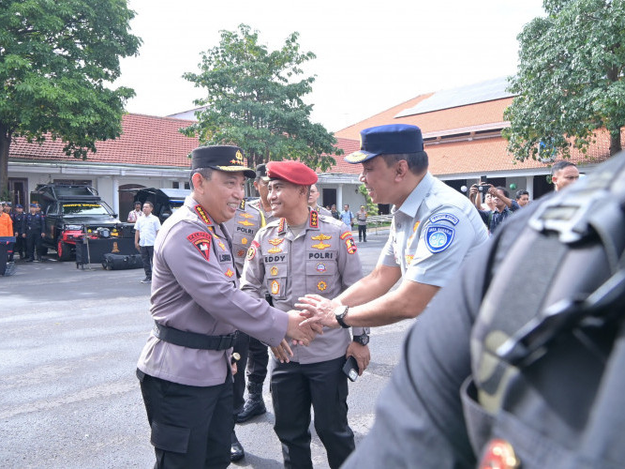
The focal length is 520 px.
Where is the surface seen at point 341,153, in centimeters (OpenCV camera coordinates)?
(126, -353, 2286)

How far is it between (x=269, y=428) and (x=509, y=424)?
3878 millimetres

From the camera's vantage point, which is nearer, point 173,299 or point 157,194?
point 173,299

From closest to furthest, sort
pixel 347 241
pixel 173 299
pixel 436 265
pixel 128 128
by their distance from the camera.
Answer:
1. pixel 436 265
2. pixel 173 299
3. pixel 347 241
4. pixel 128 128

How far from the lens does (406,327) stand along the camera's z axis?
6.94 metres

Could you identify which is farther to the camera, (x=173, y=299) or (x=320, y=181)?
(x=320, y=181)

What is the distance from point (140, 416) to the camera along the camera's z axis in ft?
13.8

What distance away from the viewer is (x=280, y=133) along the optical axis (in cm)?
2227

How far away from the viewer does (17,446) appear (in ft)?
12.2

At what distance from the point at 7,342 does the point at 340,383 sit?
5.13 meters

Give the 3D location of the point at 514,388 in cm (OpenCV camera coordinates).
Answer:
(23, 18, 61)

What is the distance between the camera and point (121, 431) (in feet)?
12.9

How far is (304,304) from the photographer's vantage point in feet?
8.76

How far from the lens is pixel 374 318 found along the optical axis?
7.47ft

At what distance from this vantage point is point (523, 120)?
18.6 meters

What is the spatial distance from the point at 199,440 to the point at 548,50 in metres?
18.3

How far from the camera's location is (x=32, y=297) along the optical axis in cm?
963

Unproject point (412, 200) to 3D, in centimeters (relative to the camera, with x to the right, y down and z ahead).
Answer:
(47, -16, 249)

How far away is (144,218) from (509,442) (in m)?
11.8

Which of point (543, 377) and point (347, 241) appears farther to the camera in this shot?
point (347, 241)

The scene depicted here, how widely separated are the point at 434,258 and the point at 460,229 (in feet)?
0.59

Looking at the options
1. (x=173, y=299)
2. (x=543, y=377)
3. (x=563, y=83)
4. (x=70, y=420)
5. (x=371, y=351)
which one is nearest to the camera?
(x=543, y=377)

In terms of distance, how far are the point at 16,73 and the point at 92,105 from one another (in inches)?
93.8
